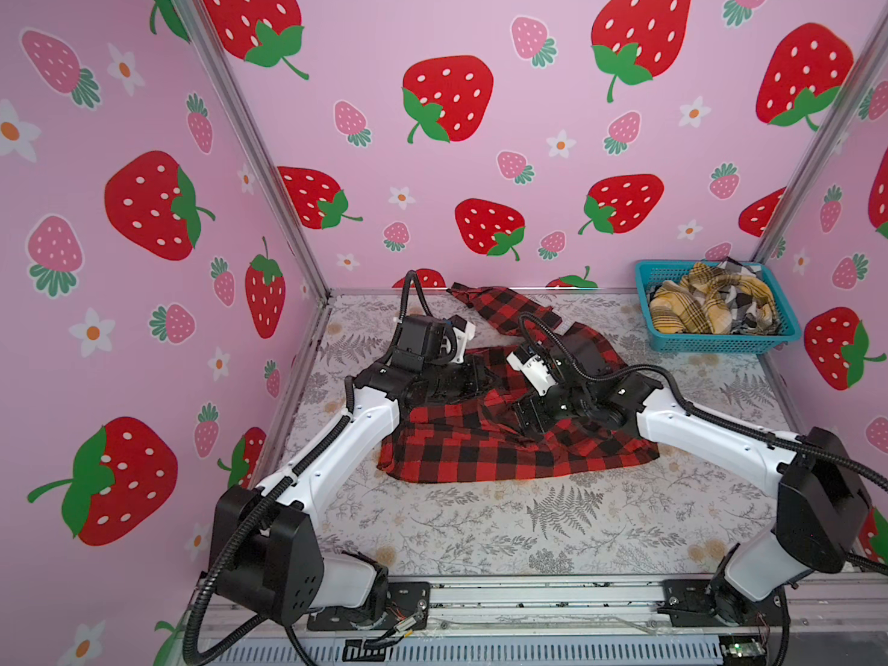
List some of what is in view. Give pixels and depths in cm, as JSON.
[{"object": "yellow plaid shirt", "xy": [708, 301], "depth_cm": 107.7}, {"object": "teal plastic basket", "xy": [726, 305], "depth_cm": 106.9}]
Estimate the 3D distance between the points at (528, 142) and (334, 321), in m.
0.675
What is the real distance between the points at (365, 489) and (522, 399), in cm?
40.8
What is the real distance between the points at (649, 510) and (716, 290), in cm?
56.5
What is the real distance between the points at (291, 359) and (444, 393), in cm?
62.3
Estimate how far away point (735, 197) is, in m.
1.055
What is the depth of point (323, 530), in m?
0.838
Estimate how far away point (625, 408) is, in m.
0.589
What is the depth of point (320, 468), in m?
0.468
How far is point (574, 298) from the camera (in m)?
1.227
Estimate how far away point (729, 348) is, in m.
1.071
